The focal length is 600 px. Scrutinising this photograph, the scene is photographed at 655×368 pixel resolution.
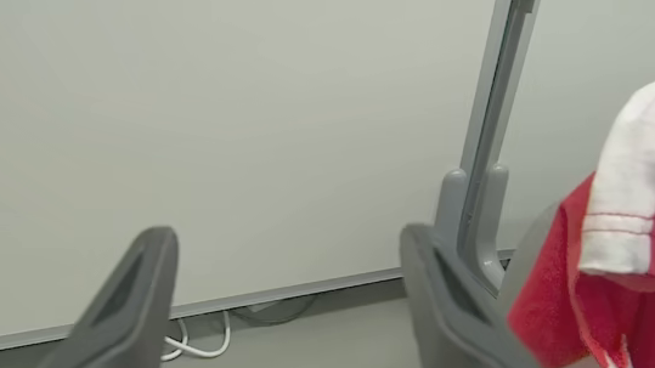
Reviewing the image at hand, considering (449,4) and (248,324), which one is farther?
(248,324)

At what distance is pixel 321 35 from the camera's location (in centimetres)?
70.8

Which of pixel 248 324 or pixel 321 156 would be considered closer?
pixel 321 156

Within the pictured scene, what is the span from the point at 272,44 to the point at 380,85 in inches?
6.27

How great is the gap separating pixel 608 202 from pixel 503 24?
2.266 ft

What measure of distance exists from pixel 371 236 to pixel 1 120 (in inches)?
19.97

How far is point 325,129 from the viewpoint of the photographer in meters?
0.765

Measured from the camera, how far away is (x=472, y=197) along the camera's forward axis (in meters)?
0.929

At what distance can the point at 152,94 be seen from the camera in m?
0.656

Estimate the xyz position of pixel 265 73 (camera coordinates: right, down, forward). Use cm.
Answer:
(-7.2, -13.0, 69.9)

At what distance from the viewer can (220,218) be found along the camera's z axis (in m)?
0.758

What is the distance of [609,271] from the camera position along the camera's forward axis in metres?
0.167

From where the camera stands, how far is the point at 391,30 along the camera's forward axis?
0.743 meters

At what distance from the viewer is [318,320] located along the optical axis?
3.009 feet

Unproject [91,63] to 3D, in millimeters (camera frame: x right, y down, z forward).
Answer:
(-247, -127, 617)

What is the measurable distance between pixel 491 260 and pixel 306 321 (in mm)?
316

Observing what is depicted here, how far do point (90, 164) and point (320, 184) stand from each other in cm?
29.3

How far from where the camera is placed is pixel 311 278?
33.99 inches

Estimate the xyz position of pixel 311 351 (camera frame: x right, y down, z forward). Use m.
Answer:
(-0.022, 0.243, 0.848)

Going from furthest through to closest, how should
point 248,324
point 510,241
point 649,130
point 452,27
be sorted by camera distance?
point 510,241
point 248,324
point 452,27
point 649,130

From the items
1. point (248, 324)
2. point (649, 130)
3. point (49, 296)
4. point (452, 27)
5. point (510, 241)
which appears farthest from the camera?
point (510, 241)

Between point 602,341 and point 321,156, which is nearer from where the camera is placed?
point 602,341

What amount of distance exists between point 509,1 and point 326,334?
53.5 cm
